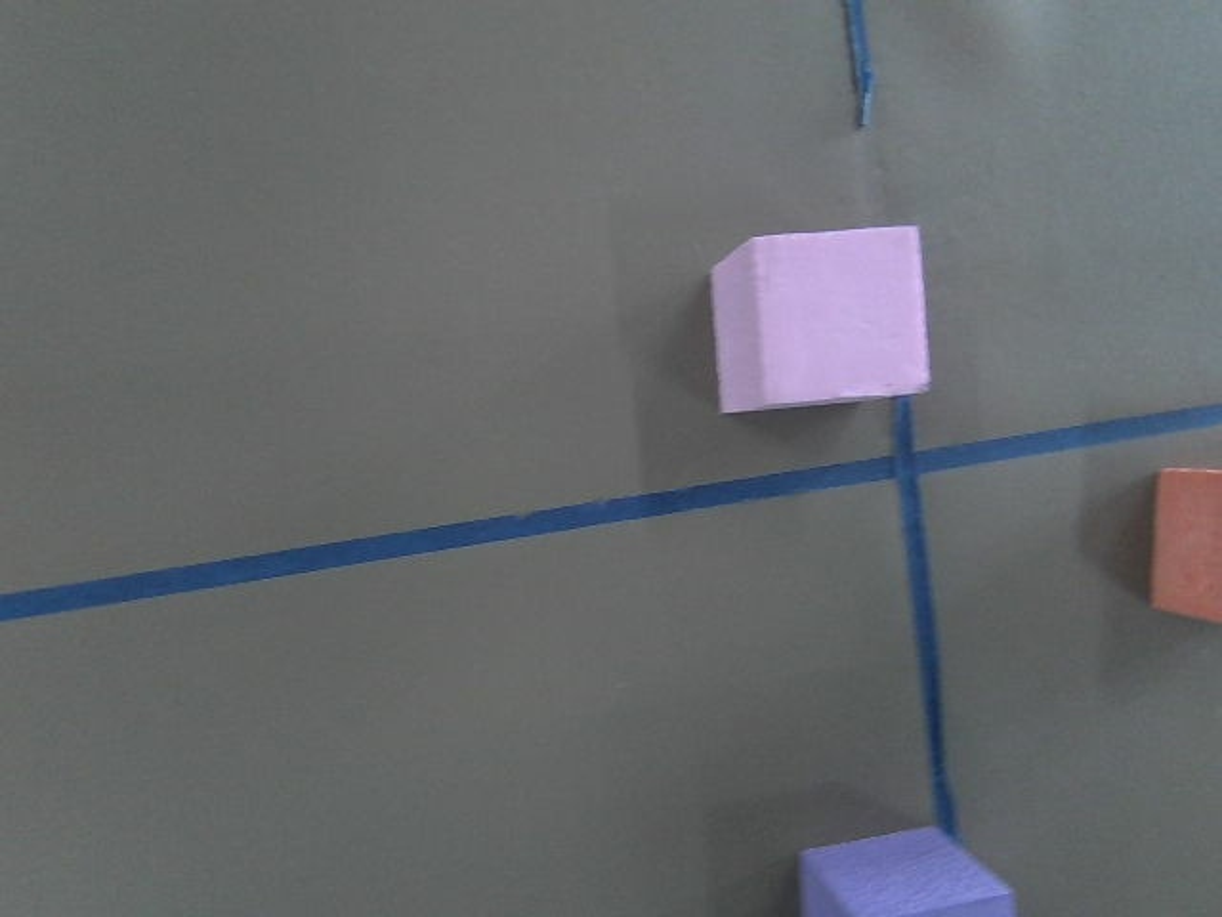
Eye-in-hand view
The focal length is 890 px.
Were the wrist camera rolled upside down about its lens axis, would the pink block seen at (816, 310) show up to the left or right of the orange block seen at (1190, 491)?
right

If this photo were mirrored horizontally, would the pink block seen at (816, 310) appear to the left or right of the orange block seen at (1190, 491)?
right

